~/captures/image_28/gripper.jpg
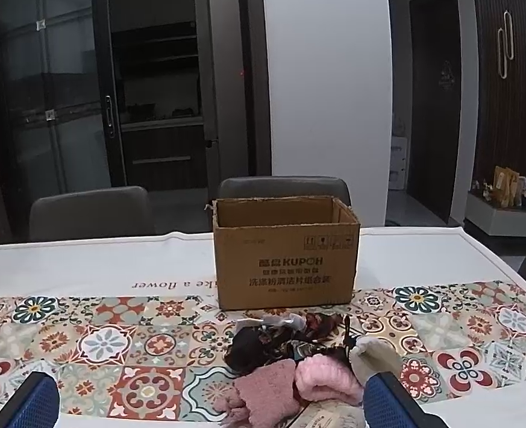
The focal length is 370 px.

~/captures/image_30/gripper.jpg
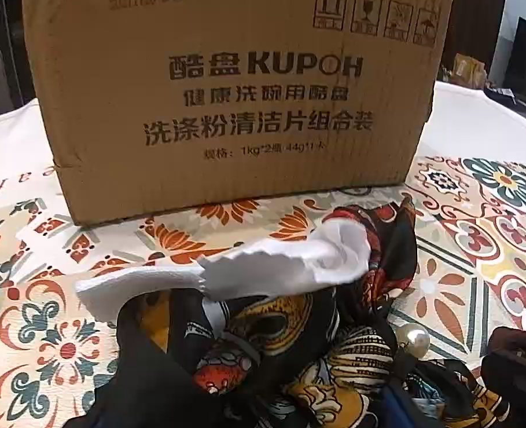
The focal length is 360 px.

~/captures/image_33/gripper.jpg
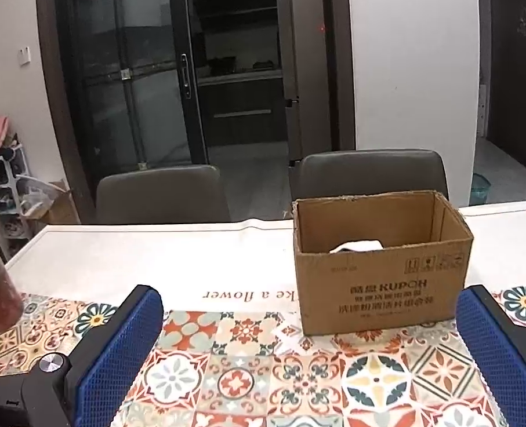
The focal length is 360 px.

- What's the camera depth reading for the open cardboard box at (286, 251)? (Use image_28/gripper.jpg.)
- 0.57 m
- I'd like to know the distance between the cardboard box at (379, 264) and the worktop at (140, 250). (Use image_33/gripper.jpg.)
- 0.54 m
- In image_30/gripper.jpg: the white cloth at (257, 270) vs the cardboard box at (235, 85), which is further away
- The cardboard box
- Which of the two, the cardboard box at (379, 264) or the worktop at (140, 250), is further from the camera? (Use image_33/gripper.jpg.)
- The worktop
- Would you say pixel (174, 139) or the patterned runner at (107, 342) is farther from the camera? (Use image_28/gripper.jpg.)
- Pixel (174, 139)
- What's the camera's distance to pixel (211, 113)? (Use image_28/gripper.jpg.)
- 1.86 m
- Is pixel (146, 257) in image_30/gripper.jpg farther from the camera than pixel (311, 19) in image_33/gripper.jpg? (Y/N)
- N
